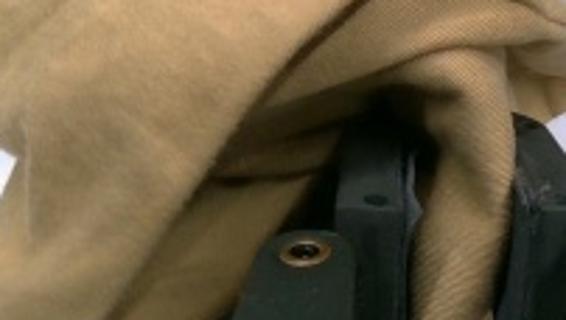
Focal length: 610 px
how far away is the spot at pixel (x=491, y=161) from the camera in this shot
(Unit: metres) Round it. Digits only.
0.08
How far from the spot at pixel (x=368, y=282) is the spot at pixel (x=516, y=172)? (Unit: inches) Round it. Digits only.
1
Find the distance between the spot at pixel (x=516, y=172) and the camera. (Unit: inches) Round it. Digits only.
3
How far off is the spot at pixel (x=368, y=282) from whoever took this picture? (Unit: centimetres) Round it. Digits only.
8
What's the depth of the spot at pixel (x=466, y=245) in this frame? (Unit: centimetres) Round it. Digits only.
8
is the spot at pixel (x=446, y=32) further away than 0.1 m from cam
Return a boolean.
False
